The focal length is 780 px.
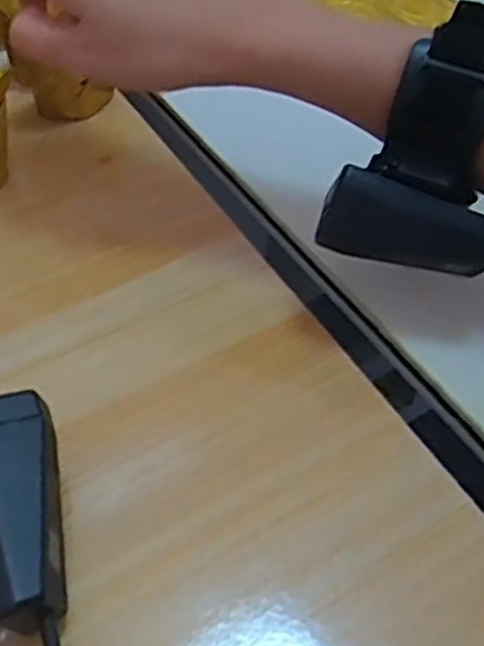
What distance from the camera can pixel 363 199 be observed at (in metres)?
0.305

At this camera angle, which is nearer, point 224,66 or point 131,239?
point 224,66

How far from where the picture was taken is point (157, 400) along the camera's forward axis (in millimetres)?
317

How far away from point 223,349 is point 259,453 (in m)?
0.049

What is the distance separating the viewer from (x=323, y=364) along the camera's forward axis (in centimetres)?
33.1

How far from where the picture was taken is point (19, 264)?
35.7 cm

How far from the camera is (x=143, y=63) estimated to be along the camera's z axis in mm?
302

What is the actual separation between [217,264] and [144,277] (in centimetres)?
3.4

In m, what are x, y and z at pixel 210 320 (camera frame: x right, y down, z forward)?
(-0.014, -0.002, 0.343)

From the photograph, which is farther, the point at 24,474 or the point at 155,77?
the point at 155,77

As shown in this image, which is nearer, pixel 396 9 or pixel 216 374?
pixel 216 374

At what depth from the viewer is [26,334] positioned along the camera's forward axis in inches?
13.13

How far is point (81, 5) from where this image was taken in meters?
0.292

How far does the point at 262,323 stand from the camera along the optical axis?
1.126 ft

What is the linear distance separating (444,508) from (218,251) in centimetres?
14.9

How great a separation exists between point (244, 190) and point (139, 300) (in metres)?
0.088

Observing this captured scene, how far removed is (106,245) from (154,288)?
0.035m

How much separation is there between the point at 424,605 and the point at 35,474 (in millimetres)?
137

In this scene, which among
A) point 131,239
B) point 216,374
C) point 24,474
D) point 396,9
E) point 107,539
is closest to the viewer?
point 24,474

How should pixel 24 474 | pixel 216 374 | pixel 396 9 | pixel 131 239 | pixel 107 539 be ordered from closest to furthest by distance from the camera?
pixel 24 474, pixel 107 539, pixel 216 374, pixel 131 239, pixel 396 9

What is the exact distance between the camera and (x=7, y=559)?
0.238 meters

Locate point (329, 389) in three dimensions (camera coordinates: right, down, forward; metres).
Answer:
(0.036, 0.026, 0.324)

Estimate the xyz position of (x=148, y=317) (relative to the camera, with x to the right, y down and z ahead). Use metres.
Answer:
(-0.041, -0.003, 0.342)
